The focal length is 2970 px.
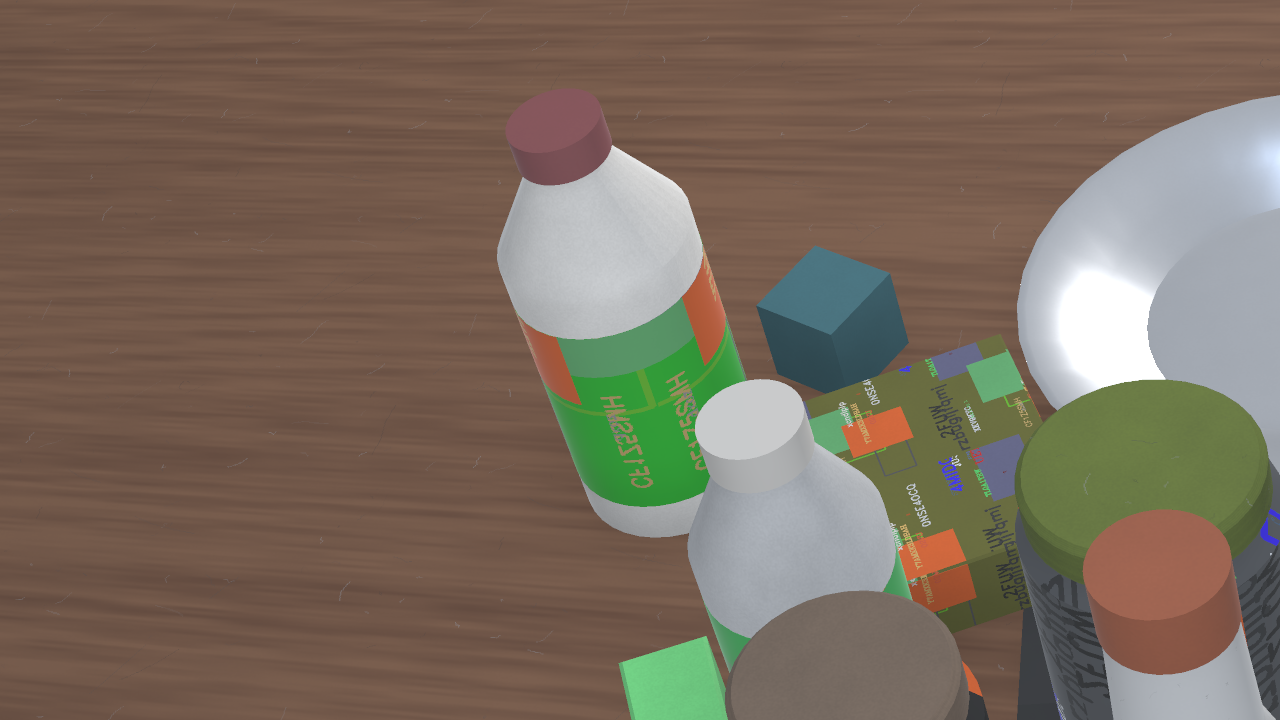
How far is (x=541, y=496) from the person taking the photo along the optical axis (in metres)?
1.004

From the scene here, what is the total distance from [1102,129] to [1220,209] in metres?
0.075

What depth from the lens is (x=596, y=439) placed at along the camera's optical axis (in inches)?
37.40

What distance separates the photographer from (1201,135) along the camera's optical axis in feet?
3.346

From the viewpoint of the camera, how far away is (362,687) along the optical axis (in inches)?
37.86

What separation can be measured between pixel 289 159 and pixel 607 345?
0.995 feet

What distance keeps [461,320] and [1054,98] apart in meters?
0.232

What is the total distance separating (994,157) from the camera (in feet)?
3.514

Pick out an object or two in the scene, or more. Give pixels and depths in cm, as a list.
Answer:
- cube [832, 322]: 98.1 cm

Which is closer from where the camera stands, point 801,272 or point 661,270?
point 661,270

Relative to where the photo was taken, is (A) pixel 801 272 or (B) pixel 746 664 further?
(A) pixel 801 272

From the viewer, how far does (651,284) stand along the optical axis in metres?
0.907

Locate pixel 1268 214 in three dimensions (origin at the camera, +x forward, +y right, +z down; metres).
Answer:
(1.003, 0.212, -0.049)

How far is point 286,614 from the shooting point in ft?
3.264

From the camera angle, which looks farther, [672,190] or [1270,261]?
[1270,261]

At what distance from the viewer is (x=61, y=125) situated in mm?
1239

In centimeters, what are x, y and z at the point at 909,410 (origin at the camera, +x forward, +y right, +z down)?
(94.3, 8.6, 1.6)

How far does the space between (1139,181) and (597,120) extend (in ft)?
0.724
